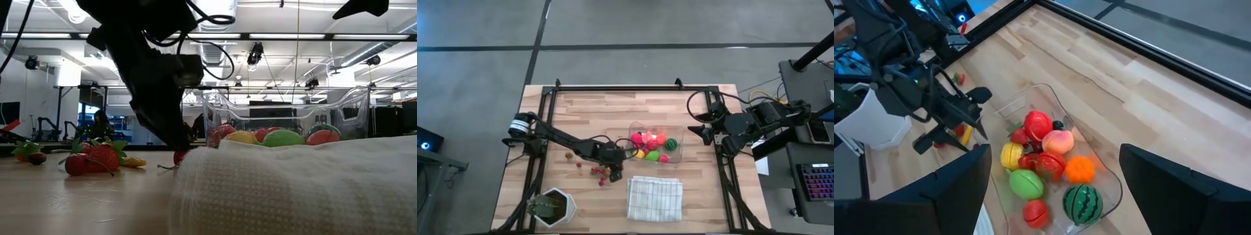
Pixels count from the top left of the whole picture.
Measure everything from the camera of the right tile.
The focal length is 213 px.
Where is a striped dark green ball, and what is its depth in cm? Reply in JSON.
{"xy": [1082, 203], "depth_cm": 31.3}
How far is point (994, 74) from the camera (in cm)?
62.6
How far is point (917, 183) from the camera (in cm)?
6.5
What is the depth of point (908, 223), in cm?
4.7
